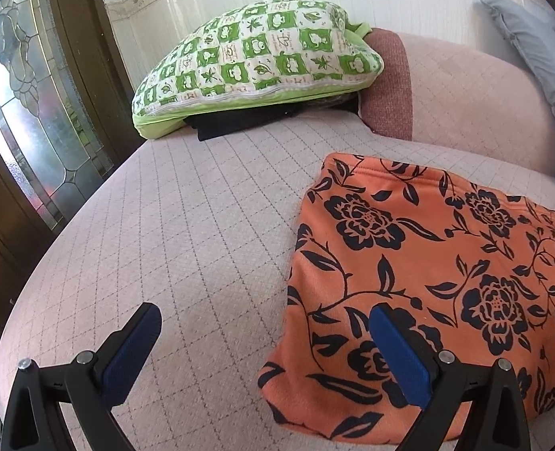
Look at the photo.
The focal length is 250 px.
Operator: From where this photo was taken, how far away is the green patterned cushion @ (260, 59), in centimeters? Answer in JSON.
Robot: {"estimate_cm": 31.5}
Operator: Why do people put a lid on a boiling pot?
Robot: A lid keeps the heat in so the food cooks faster.
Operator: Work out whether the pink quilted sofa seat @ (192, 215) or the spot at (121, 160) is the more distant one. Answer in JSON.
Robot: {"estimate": "spot at (121, 160)"}
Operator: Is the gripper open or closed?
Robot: The gripper is open.
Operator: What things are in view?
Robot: Sofa, cushions, floral fabric item, patterned glass panel, gripper fingers
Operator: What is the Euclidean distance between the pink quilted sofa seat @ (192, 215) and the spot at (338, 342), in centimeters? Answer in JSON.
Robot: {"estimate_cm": 23.5}
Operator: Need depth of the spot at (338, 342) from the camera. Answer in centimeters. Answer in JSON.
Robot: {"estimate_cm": 15.2}
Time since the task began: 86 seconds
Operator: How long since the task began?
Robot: 86 seconds
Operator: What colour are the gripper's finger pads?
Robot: Dark blue
